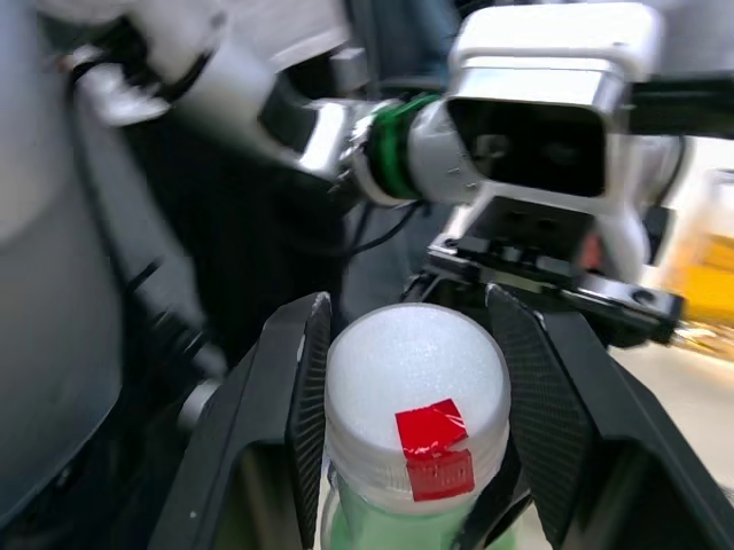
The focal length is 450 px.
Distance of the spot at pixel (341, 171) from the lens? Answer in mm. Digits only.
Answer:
291
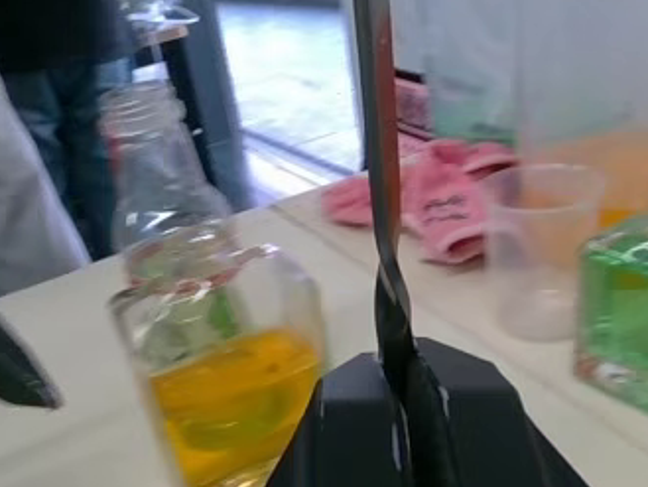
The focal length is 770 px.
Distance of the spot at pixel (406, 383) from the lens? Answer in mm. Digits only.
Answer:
84
